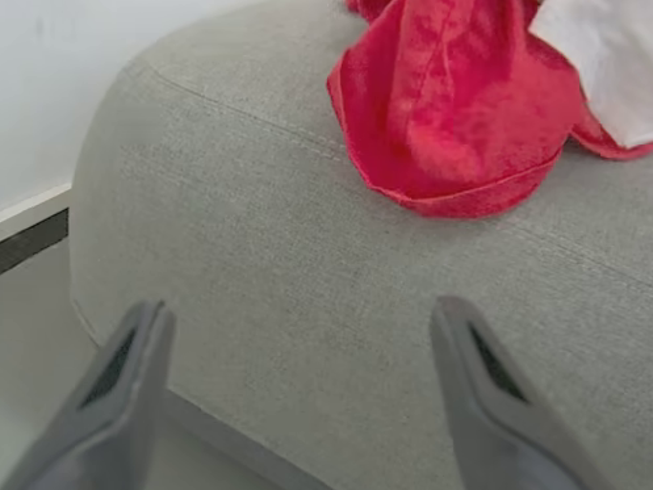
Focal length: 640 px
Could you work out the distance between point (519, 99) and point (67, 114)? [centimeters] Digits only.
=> 52.7
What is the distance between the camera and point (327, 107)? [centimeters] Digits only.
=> 39.0
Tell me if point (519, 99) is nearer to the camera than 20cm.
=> nope
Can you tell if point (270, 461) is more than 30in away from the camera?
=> nope
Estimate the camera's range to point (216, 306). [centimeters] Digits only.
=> 41.2
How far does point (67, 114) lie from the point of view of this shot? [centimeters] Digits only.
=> 69.0
